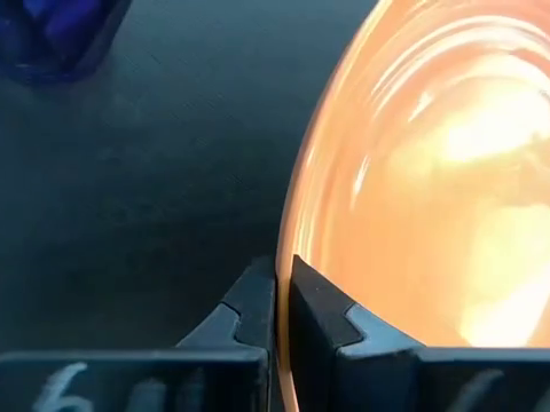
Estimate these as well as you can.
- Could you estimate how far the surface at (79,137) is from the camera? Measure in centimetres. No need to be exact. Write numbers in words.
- Fifteen centimetres.
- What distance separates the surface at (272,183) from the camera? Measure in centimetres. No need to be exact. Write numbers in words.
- Twenty centimetres.
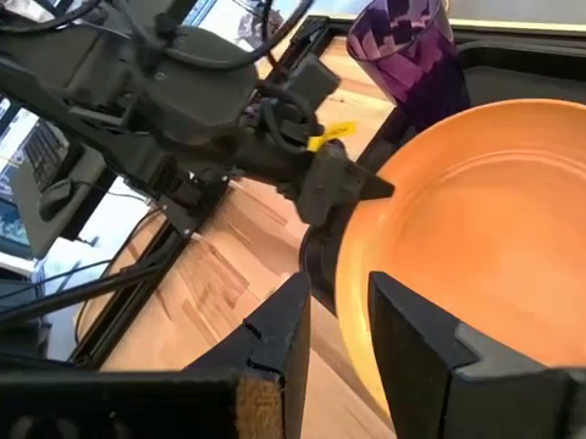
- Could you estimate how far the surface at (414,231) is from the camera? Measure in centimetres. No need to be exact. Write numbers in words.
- Thirty-nine centimetres.
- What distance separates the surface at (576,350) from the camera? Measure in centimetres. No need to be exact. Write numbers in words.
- Twenty-eight centimetres.
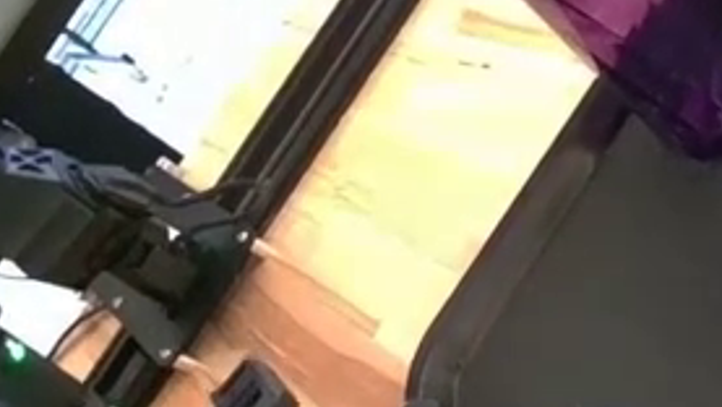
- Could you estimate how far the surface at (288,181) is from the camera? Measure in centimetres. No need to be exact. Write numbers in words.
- Seventy centimetres.
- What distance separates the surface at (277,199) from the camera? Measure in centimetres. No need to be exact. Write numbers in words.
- Seventy centimetres.
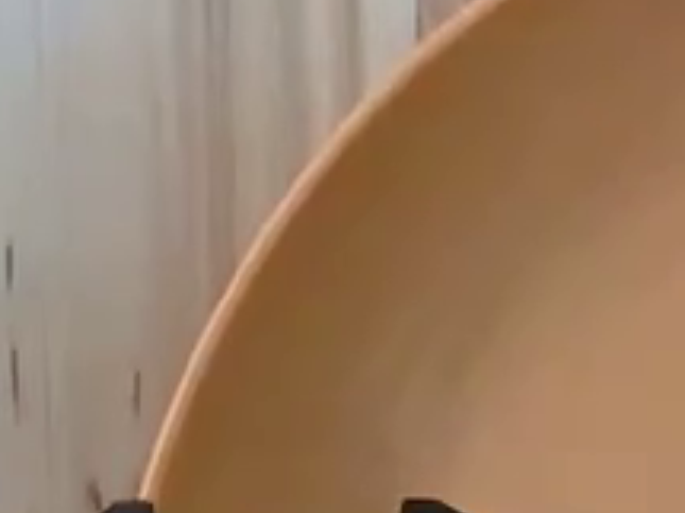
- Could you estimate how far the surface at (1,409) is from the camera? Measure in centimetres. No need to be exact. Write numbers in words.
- Fifteen centimetres.
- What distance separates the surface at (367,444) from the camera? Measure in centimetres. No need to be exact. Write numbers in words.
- Fifteen centimetres.
